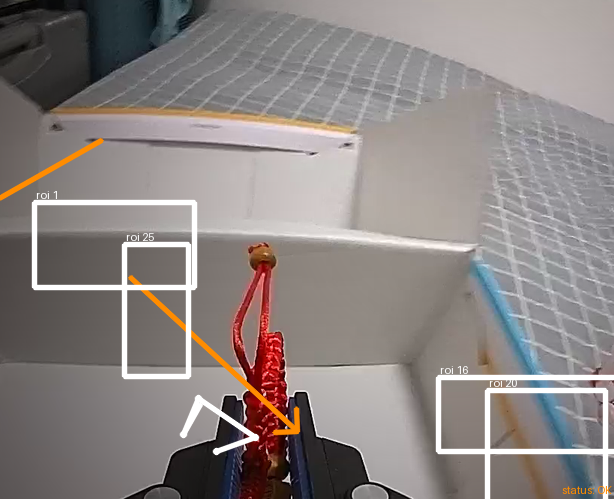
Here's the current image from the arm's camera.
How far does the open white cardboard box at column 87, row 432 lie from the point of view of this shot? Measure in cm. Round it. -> 26 centimetres
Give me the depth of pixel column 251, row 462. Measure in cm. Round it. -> 11 centimetres
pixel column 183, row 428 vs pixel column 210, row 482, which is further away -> pixel column 183, row 428
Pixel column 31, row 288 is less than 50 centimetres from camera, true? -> yes
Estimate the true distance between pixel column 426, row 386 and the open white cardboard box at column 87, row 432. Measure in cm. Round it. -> 25 centimetres
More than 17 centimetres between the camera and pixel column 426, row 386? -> yes
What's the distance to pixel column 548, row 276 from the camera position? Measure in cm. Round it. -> 54 centimetres
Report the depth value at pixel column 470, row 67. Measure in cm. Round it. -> 114 centimetres
